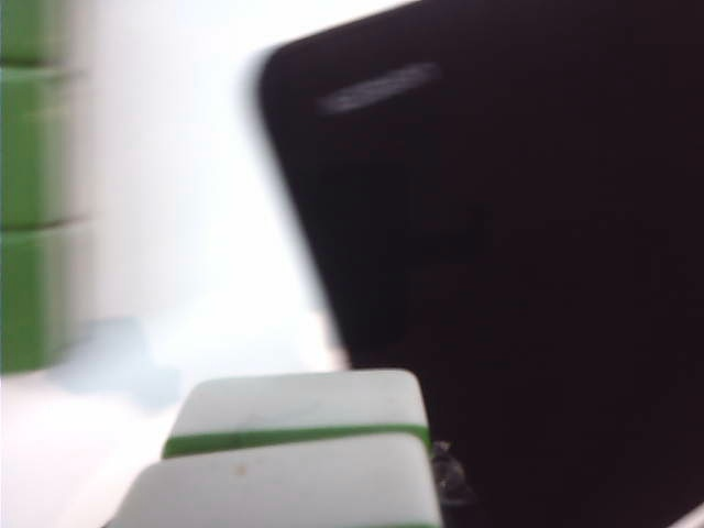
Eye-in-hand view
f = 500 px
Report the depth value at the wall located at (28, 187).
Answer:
0.108 m.
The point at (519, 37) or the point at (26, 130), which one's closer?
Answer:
The point at (26, 130).
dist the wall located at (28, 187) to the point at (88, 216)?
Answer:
The distance is about 0.046 m.
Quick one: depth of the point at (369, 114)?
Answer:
Close to 0.169 m.
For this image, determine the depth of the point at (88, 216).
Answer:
The camera is 0.153 m from the point at (88, 216).
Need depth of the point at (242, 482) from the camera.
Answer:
I'd estimate 0.060 m.
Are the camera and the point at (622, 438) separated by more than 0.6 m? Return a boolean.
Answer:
false
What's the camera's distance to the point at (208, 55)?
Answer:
I'd estimate 0.154 m.
